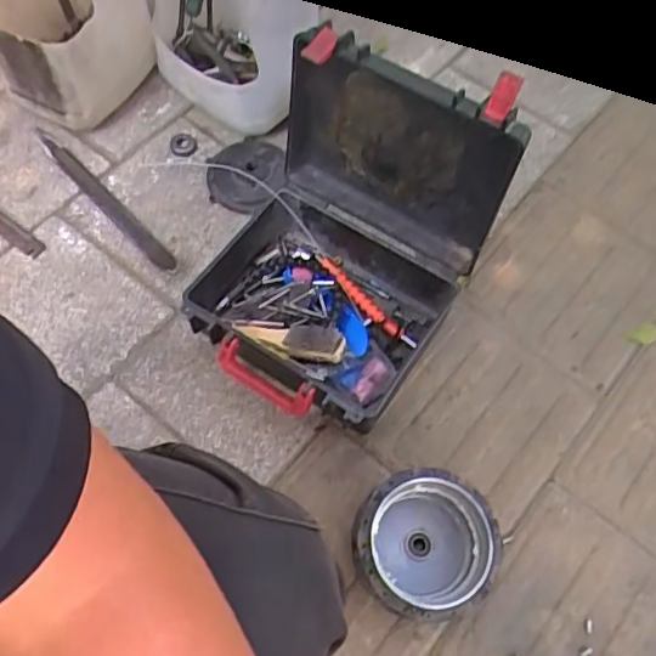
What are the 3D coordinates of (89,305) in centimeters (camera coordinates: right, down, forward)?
(-32.3, -3.0, 91.5)

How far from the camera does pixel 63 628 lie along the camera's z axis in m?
0.209

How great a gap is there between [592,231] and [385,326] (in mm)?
343

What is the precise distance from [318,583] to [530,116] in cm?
90.0

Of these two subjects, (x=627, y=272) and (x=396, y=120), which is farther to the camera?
(x=627, y=272)

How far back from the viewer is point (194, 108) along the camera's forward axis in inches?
42.77

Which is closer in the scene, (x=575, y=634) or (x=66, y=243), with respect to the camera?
(x=575, y=634)

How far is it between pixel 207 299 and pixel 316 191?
204 mm

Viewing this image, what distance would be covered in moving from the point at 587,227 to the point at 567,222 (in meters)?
0.027

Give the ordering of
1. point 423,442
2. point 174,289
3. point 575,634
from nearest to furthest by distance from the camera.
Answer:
point 575,634 → point 423,442 → point 174,289

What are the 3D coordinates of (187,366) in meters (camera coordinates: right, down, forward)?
(-0.182, 0.050, 0.879)

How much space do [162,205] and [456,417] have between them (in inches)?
20.47

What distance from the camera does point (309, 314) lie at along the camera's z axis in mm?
857

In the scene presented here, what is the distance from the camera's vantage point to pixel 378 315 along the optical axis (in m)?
0.882

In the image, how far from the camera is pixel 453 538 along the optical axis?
2.448ft

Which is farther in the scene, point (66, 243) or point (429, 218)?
point (66, 243)

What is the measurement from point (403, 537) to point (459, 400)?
18.9 cm

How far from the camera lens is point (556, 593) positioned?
748 mm

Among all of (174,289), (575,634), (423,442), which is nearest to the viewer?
(575,634)

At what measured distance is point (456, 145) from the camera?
0.716 m

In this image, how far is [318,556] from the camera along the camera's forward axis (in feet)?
1.130

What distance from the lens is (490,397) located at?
2.791 ft

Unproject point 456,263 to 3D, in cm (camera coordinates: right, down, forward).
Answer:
(15.6, -7.9, 82.6)
